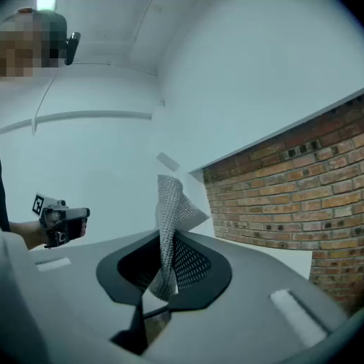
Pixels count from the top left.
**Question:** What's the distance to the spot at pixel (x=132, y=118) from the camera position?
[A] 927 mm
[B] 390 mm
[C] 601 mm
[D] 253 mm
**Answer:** [A] 927 mm

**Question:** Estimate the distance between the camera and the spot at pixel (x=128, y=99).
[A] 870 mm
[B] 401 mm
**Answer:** [A] 870 mm

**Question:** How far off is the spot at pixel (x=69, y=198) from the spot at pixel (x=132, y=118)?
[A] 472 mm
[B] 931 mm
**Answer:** [B] 931 mm

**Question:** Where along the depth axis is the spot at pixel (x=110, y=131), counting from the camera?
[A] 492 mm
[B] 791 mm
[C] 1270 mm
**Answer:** [B] 791 mm

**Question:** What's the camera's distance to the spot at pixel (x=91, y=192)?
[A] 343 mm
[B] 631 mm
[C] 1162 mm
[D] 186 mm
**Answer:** [B] 631 mm

